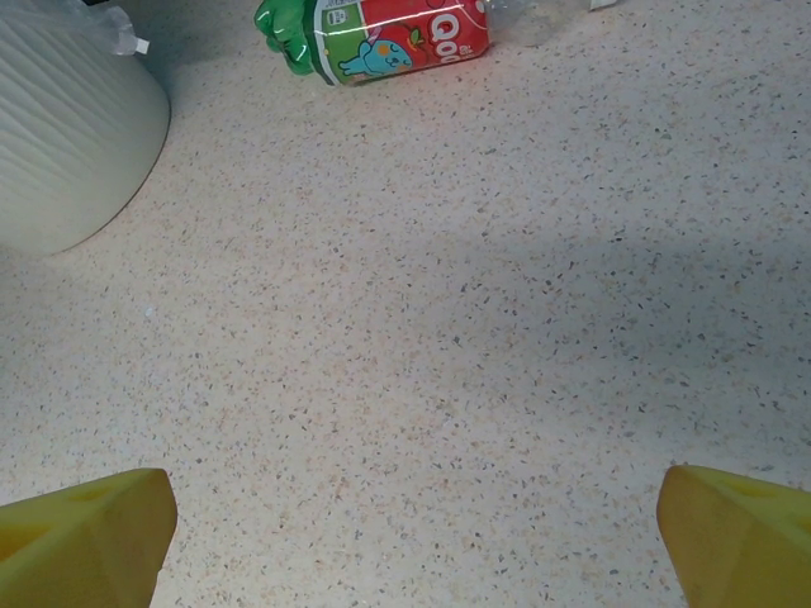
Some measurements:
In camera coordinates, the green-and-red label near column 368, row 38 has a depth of 331 millimeters.
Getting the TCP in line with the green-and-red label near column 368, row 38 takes 29 millimeters left and 89 millimeters up.
